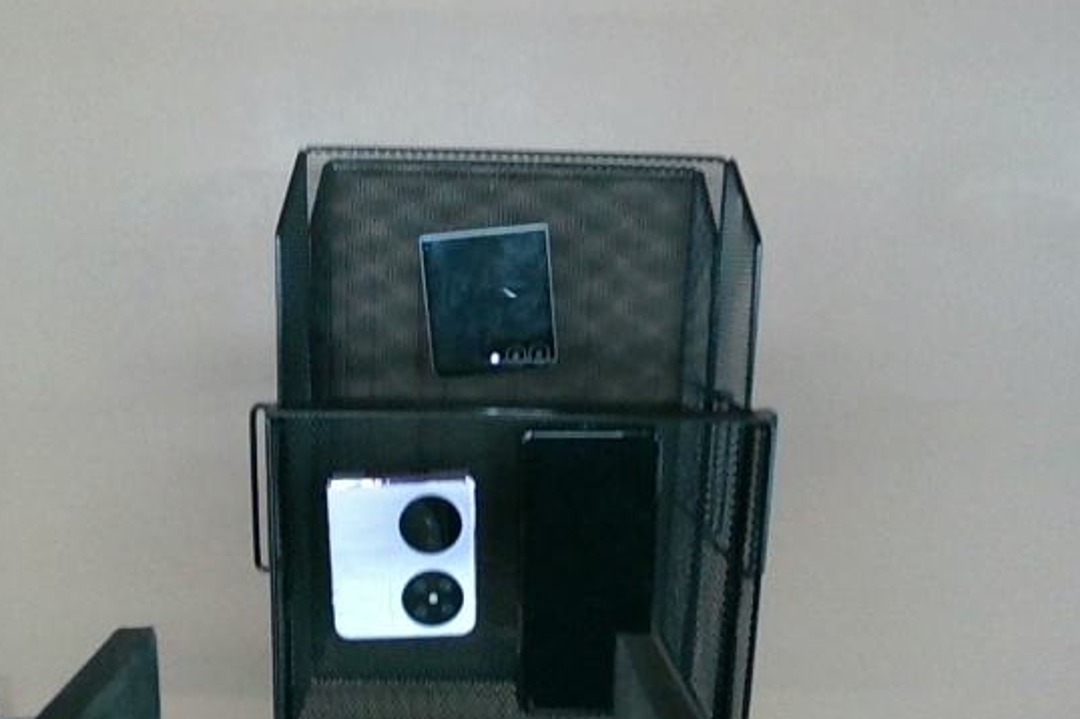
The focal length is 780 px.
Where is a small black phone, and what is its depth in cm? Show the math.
Location: (490, 298)
Endpoints: (482, 230), (496, 370)
Span in the image = sqrt((496 - 482)^2 + (370 - 230)^2) = 141 px
True span ≈ 7.9 cm
Depth = focal length * true span / span in the image = 780 * 7.9 / 141 = 43.7 cm
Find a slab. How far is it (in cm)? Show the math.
Location: (591, 571)
Endpoints: (523, 570), (653, 573)
Span in the image = sqrt((653 - 523)^2 + (573 - 570)^2) = 130 px
True span ≈ 7.0 cm
Depth = focal length * true span / span in the image = 780 * 7.0 / 130 = 42.0 cm
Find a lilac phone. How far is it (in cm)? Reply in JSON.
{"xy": [402, 555], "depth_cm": 39.5}
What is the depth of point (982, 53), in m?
0.493
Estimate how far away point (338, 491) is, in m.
0.388
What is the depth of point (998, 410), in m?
0.529
